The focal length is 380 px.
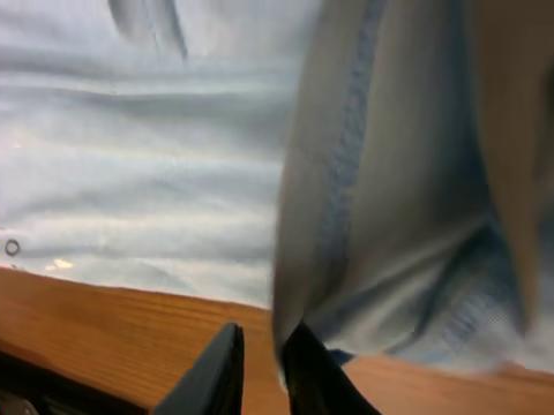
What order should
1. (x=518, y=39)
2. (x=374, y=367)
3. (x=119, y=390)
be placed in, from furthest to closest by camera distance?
1. (x=119, y=390)
2. (x=374, y=367)
3. (x=518, y=39)

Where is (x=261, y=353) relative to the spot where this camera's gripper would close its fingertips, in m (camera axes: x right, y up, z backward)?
(-0.004, -0.041, -0.099)

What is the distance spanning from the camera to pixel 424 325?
136 millimetres

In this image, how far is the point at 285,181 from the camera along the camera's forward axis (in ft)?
0.41

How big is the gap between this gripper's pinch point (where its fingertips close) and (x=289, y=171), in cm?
5.4

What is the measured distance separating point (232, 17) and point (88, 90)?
6.6 cm

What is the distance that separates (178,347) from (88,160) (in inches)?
4.89

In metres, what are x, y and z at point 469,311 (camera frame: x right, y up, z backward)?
(0.064, -0.035, -0.126)

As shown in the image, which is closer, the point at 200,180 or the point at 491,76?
the point at 491,76

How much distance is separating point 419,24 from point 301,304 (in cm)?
9.1

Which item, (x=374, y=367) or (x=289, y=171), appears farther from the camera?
(x=374, y=367)

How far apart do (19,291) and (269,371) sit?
20.0 centimetres

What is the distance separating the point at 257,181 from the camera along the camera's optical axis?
0.13m

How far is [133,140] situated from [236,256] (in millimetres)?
62

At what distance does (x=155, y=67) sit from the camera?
0.12 meters

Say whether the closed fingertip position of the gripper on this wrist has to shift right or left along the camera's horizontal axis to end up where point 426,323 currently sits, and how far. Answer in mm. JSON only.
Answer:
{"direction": "right", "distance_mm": 57}

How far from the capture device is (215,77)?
11.2 cm

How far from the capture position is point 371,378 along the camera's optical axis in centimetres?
17.1

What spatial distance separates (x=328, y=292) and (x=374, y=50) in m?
0.08

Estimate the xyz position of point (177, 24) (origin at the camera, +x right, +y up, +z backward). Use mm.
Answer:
(-28, 51, -102)

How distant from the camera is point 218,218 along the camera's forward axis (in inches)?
5.86

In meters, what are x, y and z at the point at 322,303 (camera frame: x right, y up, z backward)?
(0.016, -0.033, -0.131)

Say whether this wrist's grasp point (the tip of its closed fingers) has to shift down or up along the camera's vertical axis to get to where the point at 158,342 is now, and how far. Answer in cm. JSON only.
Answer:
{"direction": "down", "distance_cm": 4.9}

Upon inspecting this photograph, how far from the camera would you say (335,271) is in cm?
12.7

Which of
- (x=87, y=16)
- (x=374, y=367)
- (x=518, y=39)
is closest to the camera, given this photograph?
(x=518, y=39)

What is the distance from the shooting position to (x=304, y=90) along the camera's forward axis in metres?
0.11

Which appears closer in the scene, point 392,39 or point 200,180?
point 392,39
